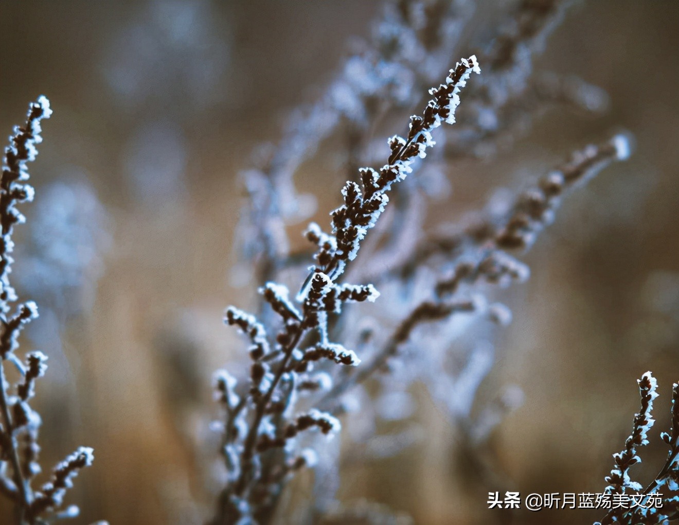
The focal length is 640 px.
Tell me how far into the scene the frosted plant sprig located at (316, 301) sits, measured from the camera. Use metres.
Maybe 0.144 m.

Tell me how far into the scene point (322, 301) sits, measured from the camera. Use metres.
Maybe 0.144 m.

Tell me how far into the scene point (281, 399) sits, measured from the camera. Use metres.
Maybe 0.162 m.

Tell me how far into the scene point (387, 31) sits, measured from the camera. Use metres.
Maybe 0.203 m.

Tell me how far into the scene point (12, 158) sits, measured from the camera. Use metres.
Maybe 0.142 m.

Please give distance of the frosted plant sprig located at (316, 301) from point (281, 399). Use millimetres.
Straight line: 32 mm.

